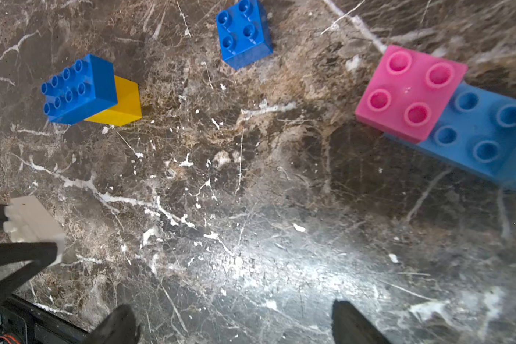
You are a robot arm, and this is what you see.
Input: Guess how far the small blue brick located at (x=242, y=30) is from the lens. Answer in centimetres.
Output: about 16.2 cm
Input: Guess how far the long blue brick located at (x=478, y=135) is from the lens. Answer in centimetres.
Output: about 11.4 cm
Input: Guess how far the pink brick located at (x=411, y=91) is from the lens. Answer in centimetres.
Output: about 11.0 cm
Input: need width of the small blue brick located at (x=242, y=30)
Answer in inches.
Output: about 1.3 in
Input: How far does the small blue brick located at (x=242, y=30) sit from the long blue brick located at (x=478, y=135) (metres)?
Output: about 0.137 m
